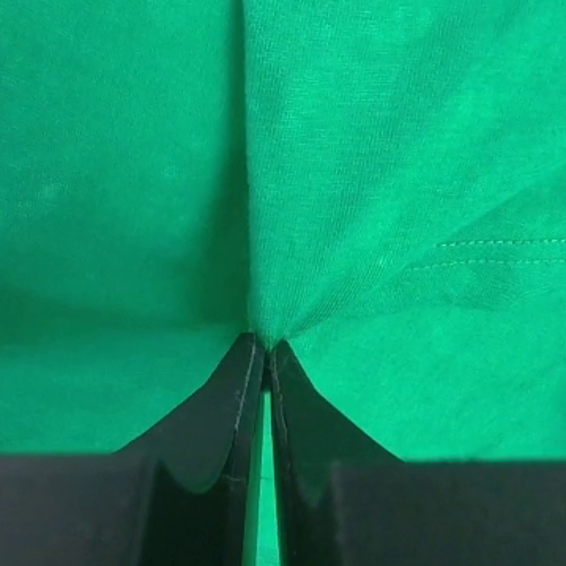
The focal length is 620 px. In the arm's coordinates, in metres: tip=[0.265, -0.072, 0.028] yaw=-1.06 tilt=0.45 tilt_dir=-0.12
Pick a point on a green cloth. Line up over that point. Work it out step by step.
Green cloth: at (454, 142)
Spot straight below the gripper: (250, 324)
Error right in the picture ≈ 0.049 m
Error up in the picture ≈ 0.045 m
Picture right, in the arm's axes = (cos(yaw), sin(yaw)) = (cos(-1.06), sin(-1.06)) = (0.489, -0.872)
Picture up, in the arm's axes = (-sin(yaw), cos(yaw)) = (0.872, 0.489)
Move = error right * picture right + error up * picture up = 0.049 * (0.489, -0.872) + 0.045 * (0.872, 0.489) = (0.063, -0.021) m
Target = tip + move = (0.265, -0.072) + (0.063, -0.021) = (0.328, -0.093) m
Length of the move = sqrt(0.063^2 + (-0.021)^2) = 0.066 m
Lined up already (within 0.02 m)? 0.066 >= 0.02, so no
